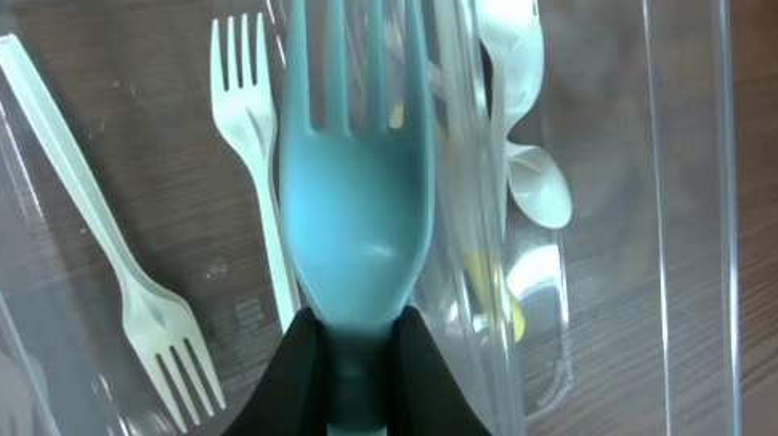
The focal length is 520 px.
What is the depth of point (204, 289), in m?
0.23
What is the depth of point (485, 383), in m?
0.30
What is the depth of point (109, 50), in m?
0.21
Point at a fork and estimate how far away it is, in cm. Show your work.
Position in the image: (159, 322)
Edge pixels: (13, 33), (180, 366)
Size in pixels = √((180 − 13)² + (366 − 33)²) = 373 px
Real size ≈ 15.3 cm
Distance from the camera = focal length × real size / size in pixels = 520 × 15.3 / 373 = 21.3 cm
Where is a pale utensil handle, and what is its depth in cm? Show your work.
Position in the image: (42, 113)
Edge pixels: (1, 38), (133, 280)
Size in pixels = √((133 − 1)² + (280 − 38)²) = 276 px
Real size ≈ 10.7 cm
Distance from the camera = focal length × real size / size in pixels = 520 × 10.7 / 276 = 20.2 cm
